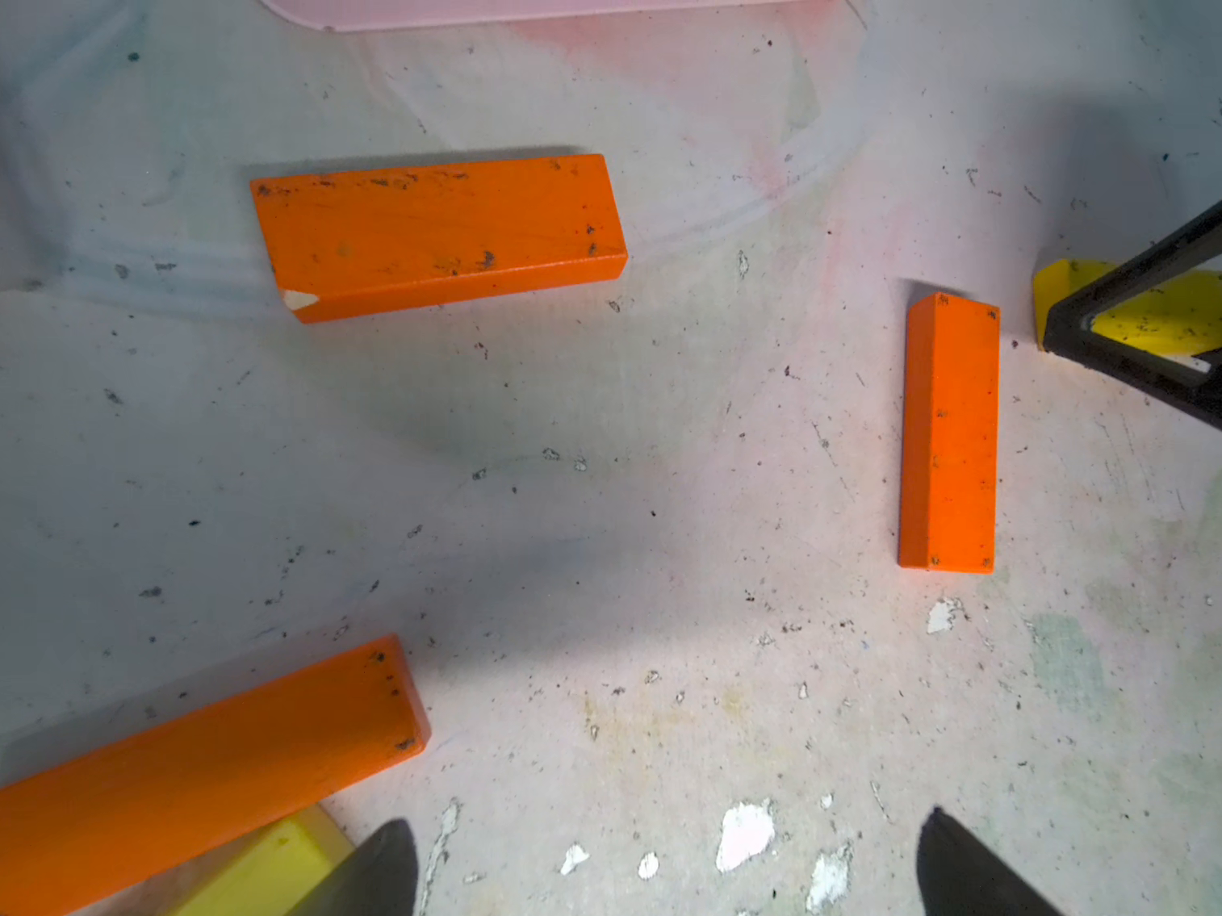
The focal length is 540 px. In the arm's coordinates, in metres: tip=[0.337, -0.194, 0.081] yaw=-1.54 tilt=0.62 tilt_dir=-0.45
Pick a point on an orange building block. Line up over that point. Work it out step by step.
Orange building block: pixel (94, 825)
Spot straight below the gripper: (594, 719)
Offset right in the image ~ -0.112 m
Offset up in the image ~ -0.010 m
Image right, in the arm's axes = (cos(yaw), sin(yaw)) = (cos(-1.54), sin(-1.54)) = (0.031, -1.000)
Image up, in the arm's axes = (-sin(yaw), cos(yaw)) = (1.000, 0.031)
Move = offset right * image right + offset up * image up = -0.112 * (0.031, -1.000) + (-0.010) * (1.000, 0.031) = (-0.013, 0.112) m
Goal = tip + move = (0.337, -0.194) + (-0.013, 0.112) = (0.324, -0.082) m
Distance to move = sqrt((-0.013)**2 + 0.112**2) = 0.113 m
Already lined up (within 0.02 m)? 0.113 >= 0.02, so no
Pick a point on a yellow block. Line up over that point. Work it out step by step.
Yellow block: pixel (1175, 320)
Spot straight below the gripper: (594, 719)
Offset right in the image ~ 0.205 m
Offset up in the image ~ 0.124 m
Image right, in the arm's axes = (cos(yaw), sin(yaw)) = (cos(-1.54), sin(-1.54)) = (0.031, -1.000)
Image up, in the arm's axes = (-sin(yaw), cos(yaw)) = (1.000, 0.031)
Move = offset right * image right + offset up * image up = 0.205 * (0.031, -1.000) + 0.124 * (1.000, 0.031) = (0.130, -0.201) m
Goal = tip + move = (0.337, -0.194) + (0.130, -0.201) = (0.467, -0.395) m
Distance to move = sqrt(0.130**2 + (-0.201)**2) = 0.239 m
Already lined up (within 0.02 m)? 0.239 >= 0.02, so no
